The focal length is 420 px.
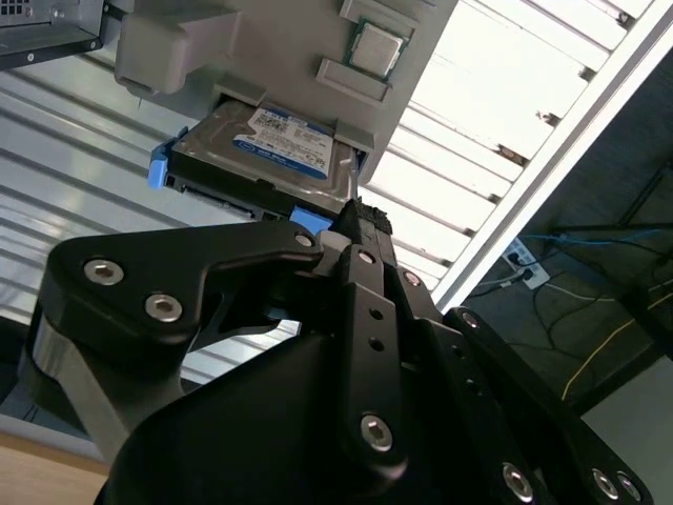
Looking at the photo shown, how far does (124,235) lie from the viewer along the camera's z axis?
8.5cm

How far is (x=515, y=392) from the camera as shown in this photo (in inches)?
4.00

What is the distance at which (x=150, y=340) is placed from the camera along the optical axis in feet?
0.223

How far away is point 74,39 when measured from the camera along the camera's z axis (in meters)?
0.290

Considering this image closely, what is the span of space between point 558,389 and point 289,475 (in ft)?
6.490

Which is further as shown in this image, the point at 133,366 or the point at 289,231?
the point at 289,231

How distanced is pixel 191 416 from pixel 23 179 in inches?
17.20

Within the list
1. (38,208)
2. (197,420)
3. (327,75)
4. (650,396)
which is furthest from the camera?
(650,396)

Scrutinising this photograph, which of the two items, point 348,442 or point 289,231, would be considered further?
point 289,231

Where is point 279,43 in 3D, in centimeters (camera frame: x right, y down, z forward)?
(-4.2, -15.5, 31.3)

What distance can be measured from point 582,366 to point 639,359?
0.685 feet

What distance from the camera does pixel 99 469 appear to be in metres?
0.889

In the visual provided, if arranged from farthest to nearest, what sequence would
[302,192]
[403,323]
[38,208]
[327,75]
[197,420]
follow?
[38,208] → [327,75] → [302,192] → [403,323] → [197,420]

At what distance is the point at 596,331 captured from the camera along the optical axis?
154.0 cm

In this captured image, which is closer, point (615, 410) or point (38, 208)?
point (38, 208)

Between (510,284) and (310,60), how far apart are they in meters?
1.311

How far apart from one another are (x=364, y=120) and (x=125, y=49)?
19.2 centimetres

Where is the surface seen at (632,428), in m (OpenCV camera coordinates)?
(1.123, 0.677, 1.554)

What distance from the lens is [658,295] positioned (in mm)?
1359

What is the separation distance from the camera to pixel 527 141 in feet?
1.158

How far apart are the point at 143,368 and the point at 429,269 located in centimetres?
37.8

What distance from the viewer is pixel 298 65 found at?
32.1cm

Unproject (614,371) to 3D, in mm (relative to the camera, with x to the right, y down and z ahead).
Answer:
(1119, 491, 1648)
